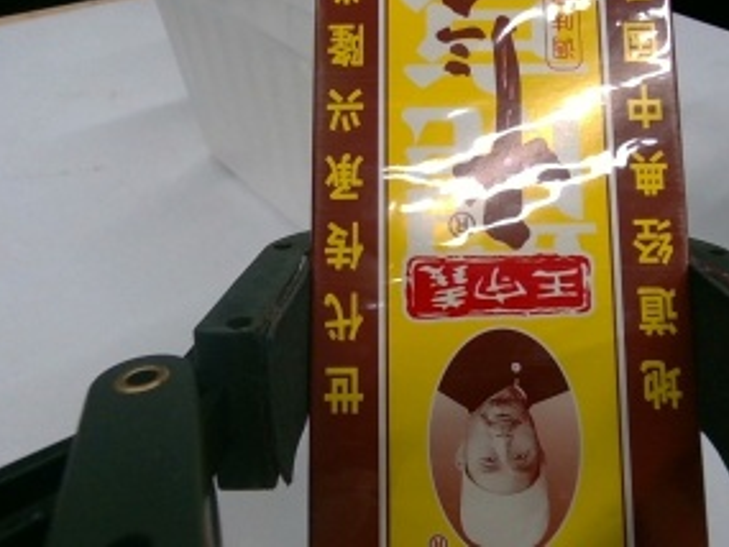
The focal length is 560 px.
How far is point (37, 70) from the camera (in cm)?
32.1
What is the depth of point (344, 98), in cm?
8.5
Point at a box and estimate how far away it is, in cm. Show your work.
Pixel: (502, 407)
Edges: (315, 240), (686, 240)
Size in the image = 686 - 315 = 371 px
True size ≈ 5.5 cm
Depth = focal length * true size / size in the image = 560 * 5.5 / 371 = 8.3 cm
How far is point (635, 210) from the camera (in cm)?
8.1
